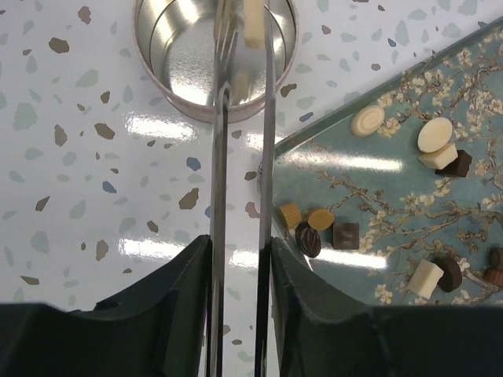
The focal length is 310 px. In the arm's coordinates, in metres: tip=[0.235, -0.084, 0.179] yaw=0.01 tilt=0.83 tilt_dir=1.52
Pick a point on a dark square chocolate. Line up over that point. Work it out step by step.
Dark square chocolate: pixel (346, 232)
Where the gripper would land: (233, 213)
Offset right in the picture ≈ 0.112 m
Offset up in the picture ≈ -0.017 m
Picture right, in the arm's axes = (cos(yaw), sin(yaw)) = (cos(0.01), sin(0.01)) = (1.000, 0.010)
Picture up, in the arm's axes = (-sin(yaw), cos(yaw)) = (-0.010, 1.000)
Move = offset right * picture right + offset up * picture up = 0.112 * (1.000, 0.010) + (-0.017) * (-0.010, 1.000) = (0.112, -0.016) m
Goal = tip + move = (0.235, -0.084) + (0.112, -0.016) = (0.347, -0.100) m
Distance to move = sqrt(0.112^2 + (-0.016)^2) = 0.113 m
Lined up before the move (within 0.02 m)? 0.113 >= 0.02, so no
